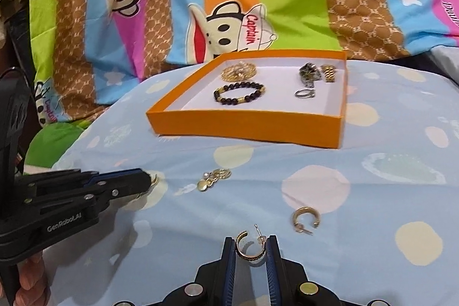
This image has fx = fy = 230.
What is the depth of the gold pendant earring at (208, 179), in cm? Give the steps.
Actual span ~ 3.0 cm
Edges: (196, 187), (227, 169)
Apparent span = sqrt((227 - 196)**2 + (187 - 169)**2) = 36 px
Depth = focal length * actual span / apparent span = 230 * 3.0 / 36 = 19.2 cm
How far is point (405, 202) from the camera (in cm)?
14.0
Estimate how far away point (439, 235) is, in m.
0.116
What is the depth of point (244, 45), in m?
0.441
